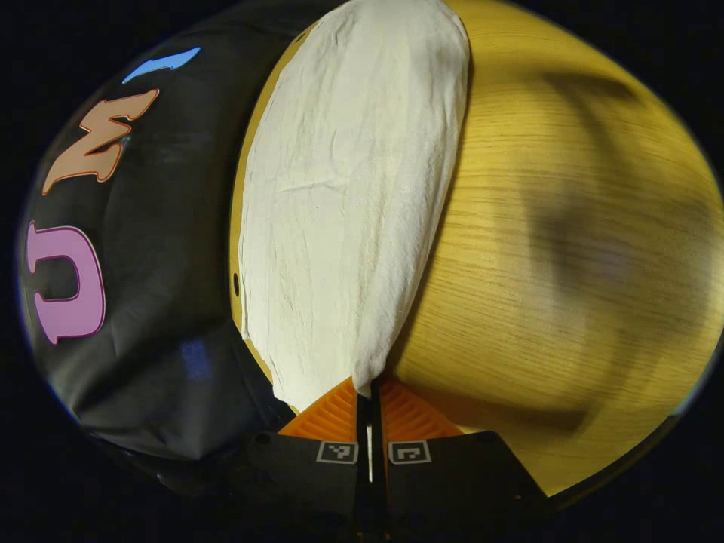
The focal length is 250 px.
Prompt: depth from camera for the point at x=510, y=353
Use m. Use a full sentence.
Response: The z-distance from the camera to the point at x=510, y=353 is 0.077 m.

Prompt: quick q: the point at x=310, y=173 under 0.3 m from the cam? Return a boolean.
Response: True

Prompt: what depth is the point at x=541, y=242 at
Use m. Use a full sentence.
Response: The point at x=541, y=242 appears at a camera distance of 0.066 m.

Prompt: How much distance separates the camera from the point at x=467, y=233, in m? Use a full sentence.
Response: The point at x=467, y=233 is at a depth of 0.090 m.

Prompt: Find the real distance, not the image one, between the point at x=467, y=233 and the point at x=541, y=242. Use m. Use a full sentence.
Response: The direct distance between the point at x=467, y=233 and the point at x=541, y=242 works out to 0.031 m.

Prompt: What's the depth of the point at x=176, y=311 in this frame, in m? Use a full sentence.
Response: From the lens, the point at x=176, y=311 is about 0.466 m away.

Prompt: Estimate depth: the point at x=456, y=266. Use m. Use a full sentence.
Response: The camera is separated from the point at x=456, y=266 by 0.095 m.

